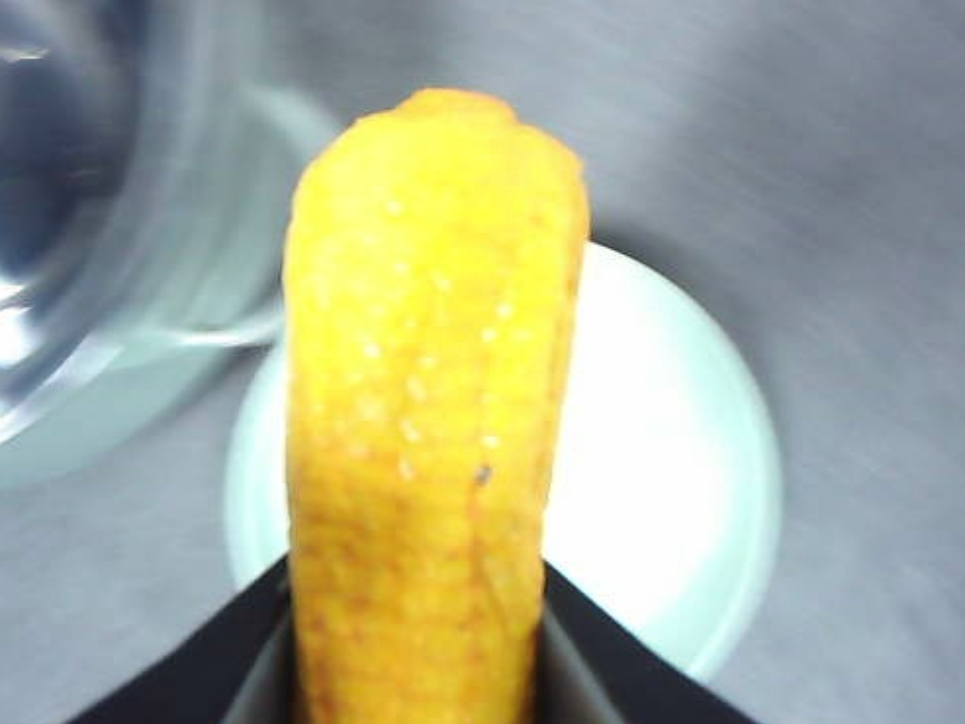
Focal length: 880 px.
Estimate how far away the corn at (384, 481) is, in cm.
10.0
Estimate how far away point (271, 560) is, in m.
0.341
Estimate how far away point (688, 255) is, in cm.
35.5
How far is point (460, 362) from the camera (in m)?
0.093
